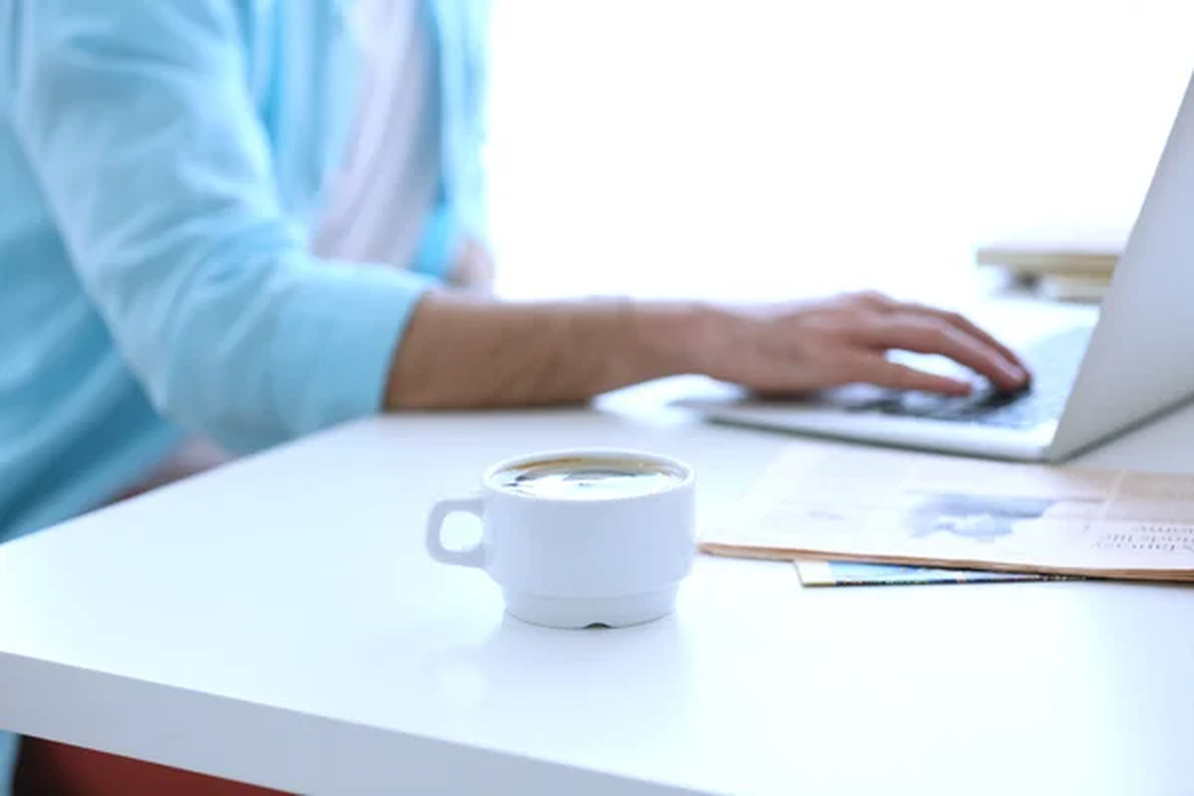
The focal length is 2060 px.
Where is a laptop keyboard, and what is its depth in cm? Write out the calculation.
Location: (1003, 404)
Endpoints: (856, 408), (1077, 369)
Size in pixels = sqrt((1077 - 856)^2 + (408 - 369)^2) = 224 px
Actual size ≈ 12.0 cm
Distance from the camera = focal length * actual size / size in pixels = 2060 * 12.0 / 224 = 110.4 cm
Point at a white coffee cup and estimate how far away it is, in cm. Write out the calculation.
Location: (580, 536)
Endpoints: (426, 534), (695, 538)
Size in pixels = sqrt((695 - 426)^2 + (538 - 534)^2) = 269 px
Actual size ≈ 10.6 cm
Distance from the camera = focal length * actual size / size in pixels = 2060 * 10.6 / 269 = 81.2 cm
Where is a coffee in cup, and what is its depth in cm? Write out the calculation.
Location: (588, 478)
Endpoints: (494, 478), (683, 476)
Size in pixels = sqrt((683 - 494)^2 + (478 - 476)^2) = 189 px
Actual size ≈ 7.7 cm
Distance from the camera = focal length * actual size / size in pixels = 2060 * 7.7 / 189 = 83.9 cm
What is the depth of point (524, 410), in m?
1.147
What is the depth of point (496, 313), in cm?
115.1
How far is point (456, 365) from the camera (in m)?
1.131
